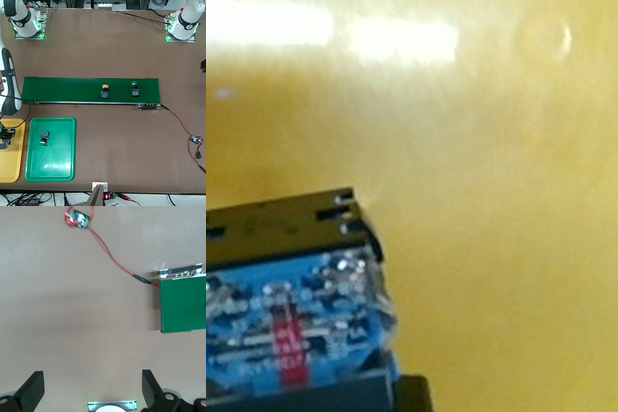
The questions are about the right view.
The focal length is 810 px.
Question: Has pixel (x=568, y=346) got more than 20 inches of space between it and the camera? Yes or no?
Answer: No.

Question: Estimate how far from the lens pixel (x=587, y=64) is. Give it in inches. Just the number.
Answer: 9.0

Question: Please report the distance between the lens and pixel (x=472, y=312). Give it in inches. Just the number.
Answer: 9.2

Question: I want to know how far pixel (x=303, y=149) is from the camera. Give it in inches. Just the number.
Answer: 8.5

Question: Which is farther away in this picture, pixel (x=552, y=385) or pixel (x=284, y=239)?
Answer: pixel (x=552, y=385)

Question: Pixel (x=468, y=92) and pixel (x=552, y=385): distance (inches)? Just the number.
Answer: 3.5

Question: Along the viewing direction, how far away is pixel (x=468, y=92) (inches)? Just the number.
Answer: 8.8

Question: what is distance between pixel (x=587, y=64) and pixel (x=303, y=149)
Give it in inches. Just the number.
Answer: 3.3

